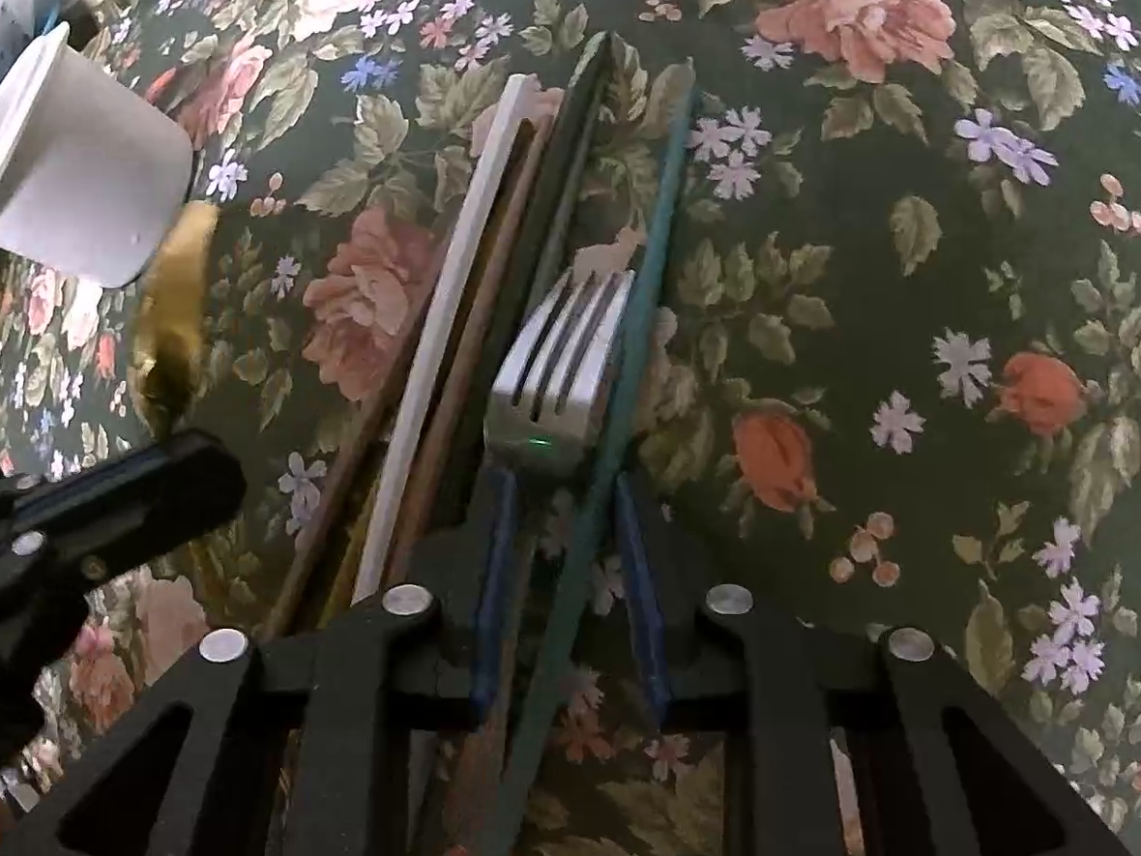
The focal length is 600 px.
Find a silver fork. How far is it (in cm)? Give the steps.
Pixel: (561, 368)
Endpoints: (512, 344), (611, 367)
Size in the image = √((611 − 512)² + (367 − 344)²) = 102 px
Physical size ≈ 2.2 cm
Depth = focal length × physical size ÷ size in the image = 600 × 2.2 ÷ 102 = 12.9 cm
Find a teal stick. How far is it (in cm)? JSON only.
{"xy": [653, 281], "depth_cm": 13.4}
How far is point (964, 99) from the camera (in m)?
0.12
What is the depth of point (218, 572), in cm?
16.2
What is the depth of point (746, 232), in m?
0.13
